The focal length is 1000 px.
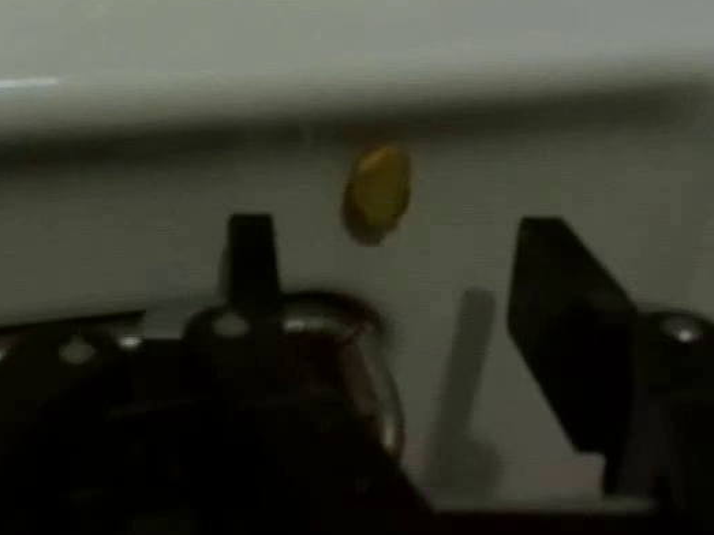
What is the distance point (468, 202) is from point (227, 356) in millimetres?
74

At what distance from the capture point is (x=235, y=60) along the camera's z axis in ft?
0.50

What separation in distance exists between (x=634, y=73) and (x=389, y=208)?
1.83 inches

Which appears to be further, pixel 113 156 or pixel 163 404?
pixel 113 156

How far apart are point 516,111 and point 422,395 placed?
0.07 m

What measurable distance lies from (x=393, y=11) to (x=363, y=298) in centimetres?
5.3

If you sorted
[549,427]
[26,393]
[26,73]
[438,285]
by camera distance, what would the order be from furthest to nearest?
[549,427] → [438,285] → [26,73] → [26,393]

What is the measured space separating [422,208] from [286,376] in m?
0.07

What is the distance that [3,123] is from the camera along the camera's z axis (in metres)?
0.14

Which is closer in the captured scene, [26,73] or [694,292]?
[26,73]

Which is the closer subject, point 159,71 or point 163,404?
point 163,404

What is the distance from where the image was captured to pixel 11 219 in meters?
0.15

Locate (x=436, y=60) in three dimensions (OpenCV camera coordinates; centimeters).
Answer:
(1.3, -3.4, 16.3)

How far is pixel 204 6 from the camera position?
0.525ft

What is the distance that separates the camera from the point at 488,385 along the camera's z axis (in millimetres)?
214

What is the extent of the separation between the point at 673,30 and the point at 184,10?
0.277 ft

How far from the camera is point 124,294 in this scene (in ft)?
0.56

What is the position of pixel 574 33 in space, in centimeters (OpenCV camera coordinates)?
(3.6, -4.0, 17.3)

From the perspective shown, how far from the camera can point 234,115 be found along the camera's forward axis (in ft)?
0.50

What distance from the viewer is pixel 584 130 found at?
17.8cm

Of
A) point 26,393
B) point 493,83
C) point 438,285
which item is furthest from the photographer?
point 438,285

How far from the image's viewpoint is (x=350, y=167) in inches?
6.59

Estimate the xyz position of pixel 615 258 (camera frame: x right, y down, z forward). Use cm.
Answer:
(4.8, -0.2, 20.0)
